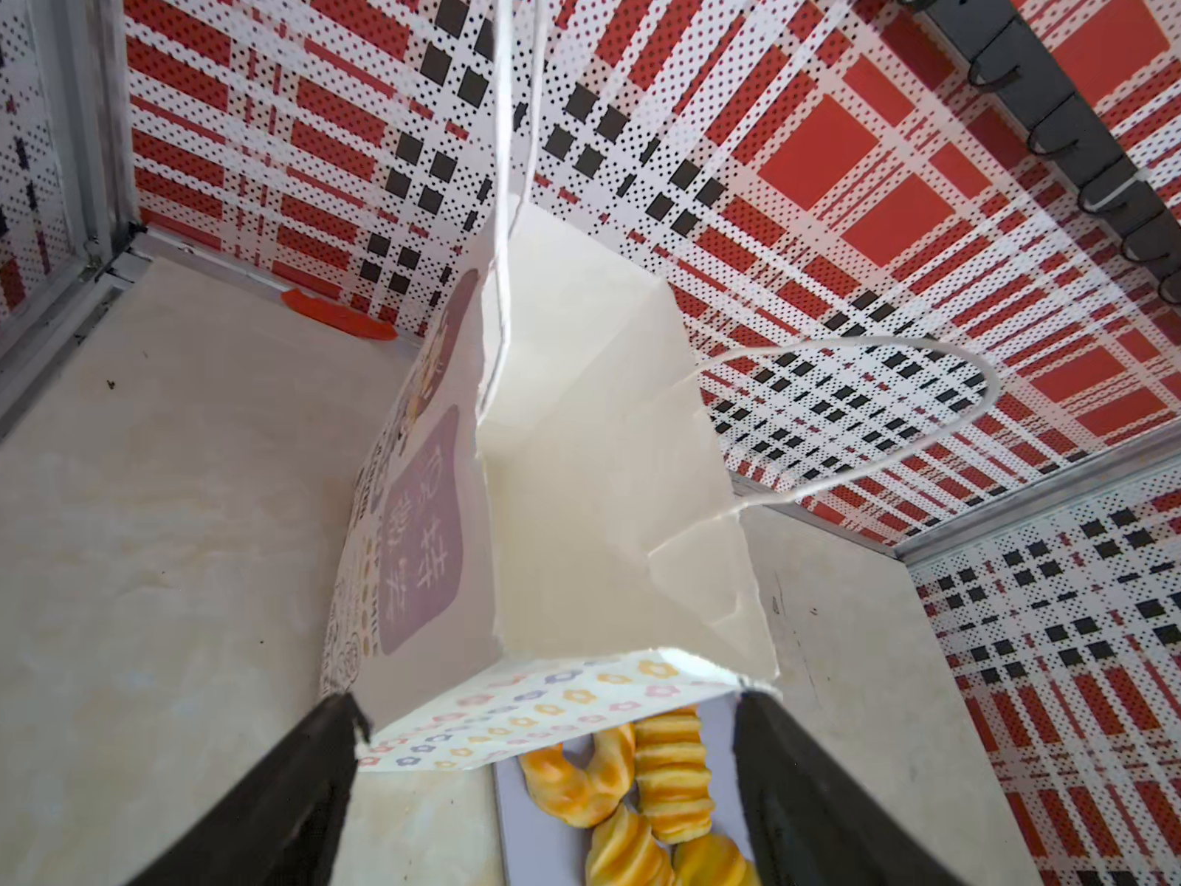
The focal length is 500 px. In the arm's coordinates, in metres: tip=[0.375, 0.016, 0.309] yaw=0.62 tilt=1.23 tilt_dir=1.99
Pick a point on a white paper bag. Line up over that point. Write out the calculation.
White paper bag: at (458, 632)
Going straight down, the gripper lands at: (293, 848)
Gap right in the image ≈ 0.001 m
Gap up in the image ≈ 0.034 m
Image right, in the arm's axes = (cos(yaw), sin(yaw)) = (cos(0.62), sin(0.62)) = (0.814, 0.581)
Image up, in the arm's axes = (-sin(yaw), cos(yaw)) = (-0.581, 0.814)
Move = gap right × image right + gap up × image up = 0.001 × (0.814, 0.581) + 0.034 × (-0.581, 0.814) = (-0.019, 0.028) m
Target = tip + move = (0.375, 0.016) + (-0.019, 0.028) = (0.356, 0.044) m
Length of the move = √((-0.019)² + 0.028²) = 0.034 m
Lined up before the move (within 0.02 m)? 0.034 ≥ 0.02, so no
